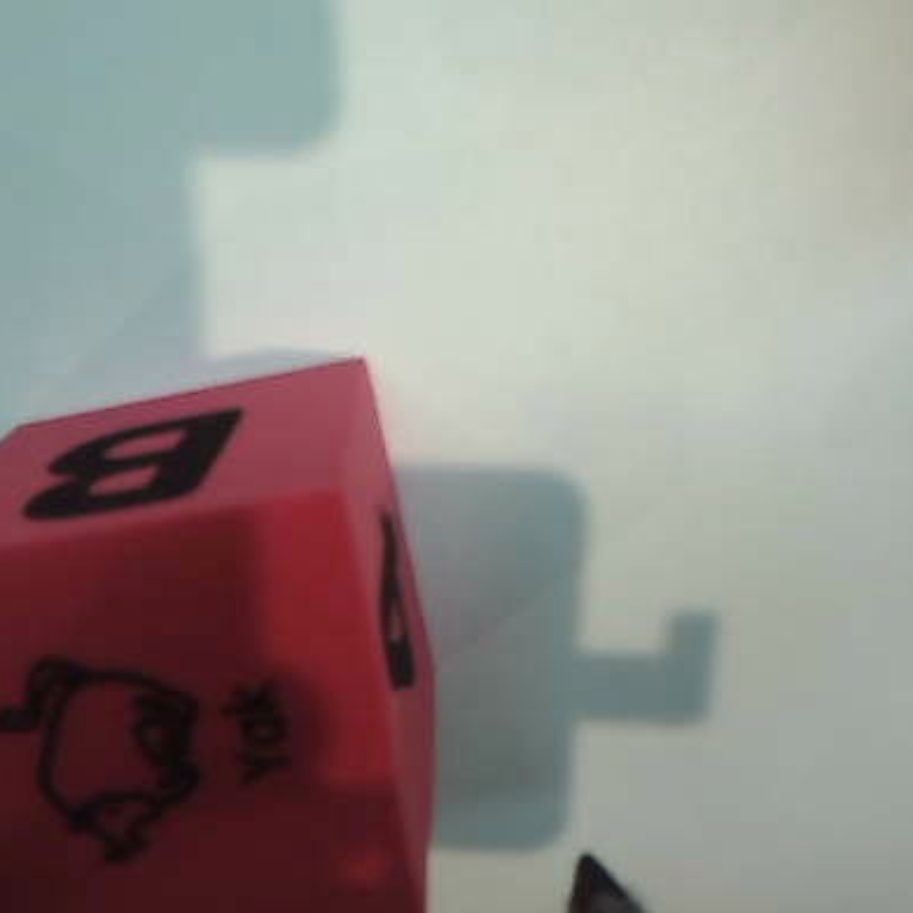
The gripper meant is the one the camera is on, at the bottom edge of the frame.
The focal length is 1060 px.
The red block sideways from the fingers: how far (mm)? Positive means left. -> 10
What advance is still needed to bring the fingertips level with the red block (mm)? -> 14
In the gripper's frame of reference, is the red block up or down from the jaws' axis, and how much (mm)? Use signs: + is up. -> 17
